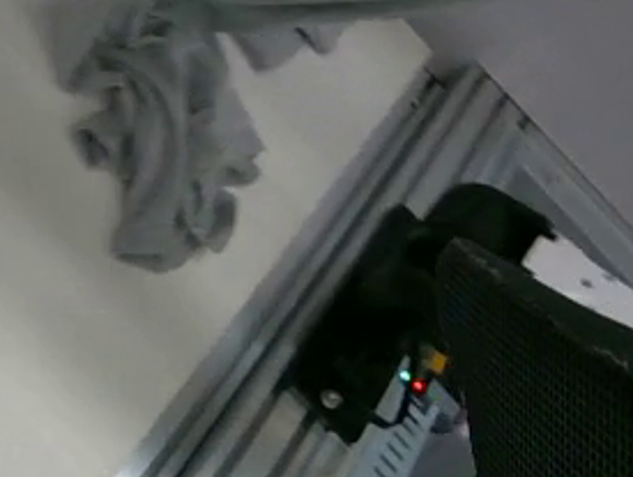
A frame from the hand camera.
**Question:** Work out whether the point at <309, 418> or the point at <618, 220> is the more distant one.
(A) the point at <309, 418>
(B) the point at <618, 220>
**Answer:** (B)

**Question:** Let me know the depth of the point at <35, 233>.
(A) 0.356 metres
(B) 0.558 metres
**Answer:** (B)

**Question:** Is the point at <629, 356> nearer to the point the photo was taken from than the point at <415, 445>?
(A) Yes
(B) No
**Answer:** (A)

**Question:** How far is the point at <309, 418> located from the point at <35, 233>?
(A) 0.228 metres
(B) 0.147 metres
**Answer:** (A)

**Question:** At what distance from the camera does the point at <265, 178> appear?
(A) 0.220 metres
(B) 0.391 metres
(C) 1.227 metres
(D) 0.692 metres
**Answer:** (D)

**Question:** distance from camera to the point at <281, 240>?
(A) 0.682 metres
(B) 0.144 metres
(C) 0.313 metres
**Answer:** (A)

